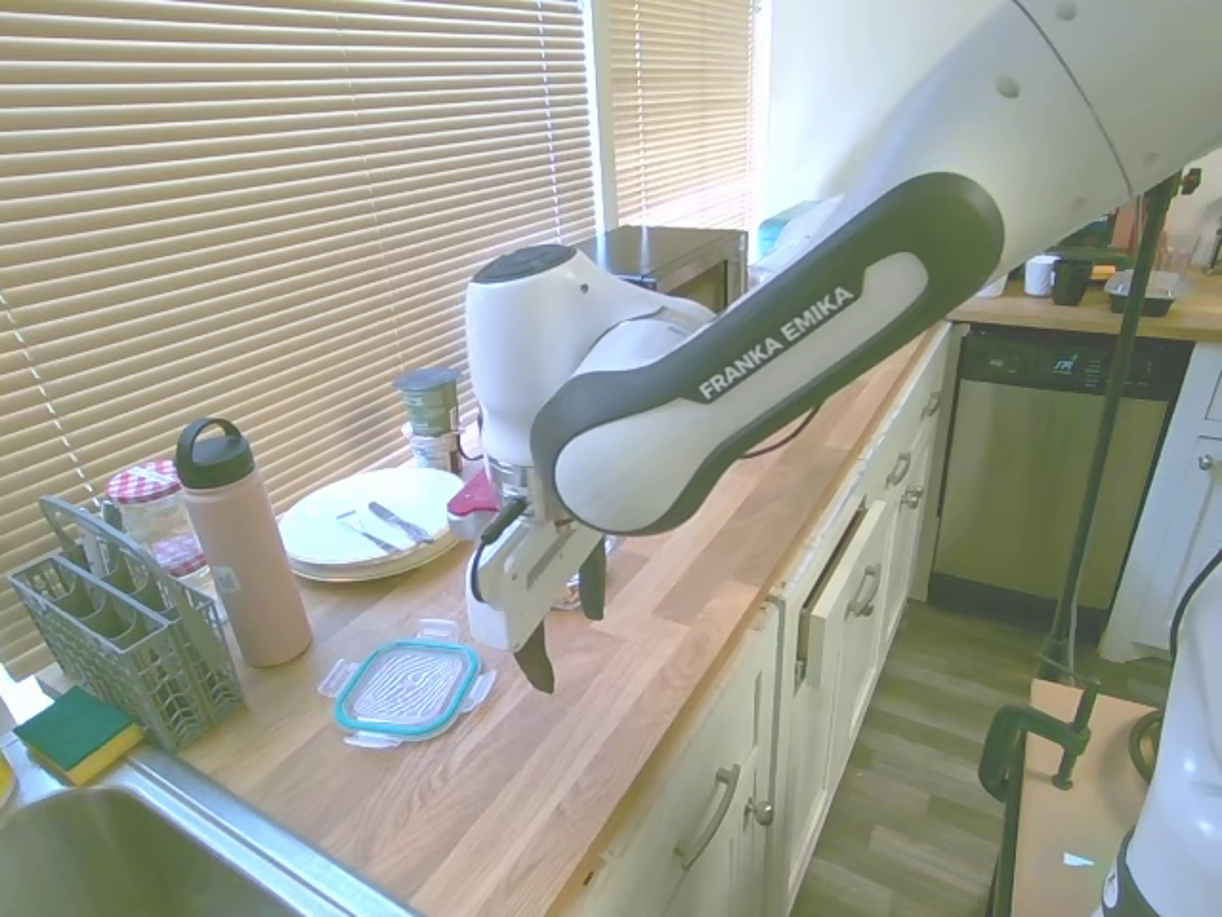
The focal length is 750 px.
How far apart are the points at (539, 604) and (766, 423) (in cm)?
25.6
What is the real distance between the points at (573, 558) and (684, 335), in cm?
22.1
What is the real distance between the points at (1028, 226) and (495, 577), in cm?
36.0
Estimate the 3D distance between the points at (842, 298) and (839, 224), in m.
0.036
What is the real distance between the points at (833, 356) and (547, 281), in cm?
18.2
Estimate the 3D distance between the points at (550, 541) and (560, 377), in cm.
13.8
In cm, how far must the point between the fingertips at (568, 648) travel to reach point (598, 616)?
4.2
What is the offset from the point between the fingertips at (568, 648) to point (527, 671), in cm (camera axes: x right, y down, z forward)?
-3.0, 0.7, -4.6
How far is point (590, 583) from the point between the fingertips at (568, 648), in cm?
6.0
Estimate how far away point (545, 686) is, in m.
0.621
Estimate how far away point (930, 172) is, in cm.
32.1
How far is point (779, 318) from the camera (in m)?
0.342
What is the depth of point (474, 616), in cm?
52.2
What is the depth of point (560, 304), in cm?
45.5
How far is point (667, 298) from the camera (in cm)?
47.8
